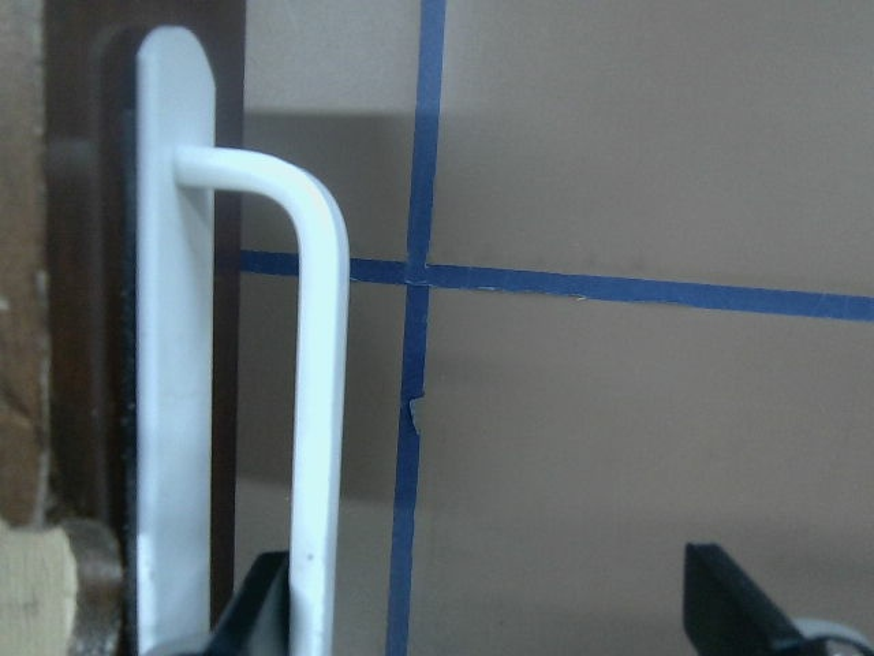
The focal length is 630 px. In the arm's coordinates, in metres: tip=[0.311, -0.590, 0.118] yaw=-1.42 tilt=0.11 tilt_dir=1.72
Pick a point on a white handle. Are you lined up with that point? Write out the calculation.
White handle: pixel (180, 167)
Where the gripper would land: (496, 436)
Error right in the picture ~ -0.060 m
Error up in the picture ~ 0.095 m
Picture right, in the arm's axes = (cos(yaw), sin(yaw)) = (cos(-1.42), sin(-1.42)) = (0.150, -0.989)
Picture up, in the arm's axes = (-sin(yaw), cos(yaw)) = (0.989, 0.150)
Move = error right * picture right + error up * picture up = -0.060 * (0.150, -0.989) + 0.095 * (0.989, 0.150) = (0.085, 0.074) m
Target = tip + move = (0.311, -0.590) + (0.085, 0.074) = (0.396, -0.516) m
Length of the move = sqrt(0.085**2 + 0.074**2) = 0.113 m
Lined up (within 0.02 m)? 0.113 >= 0.02, so no
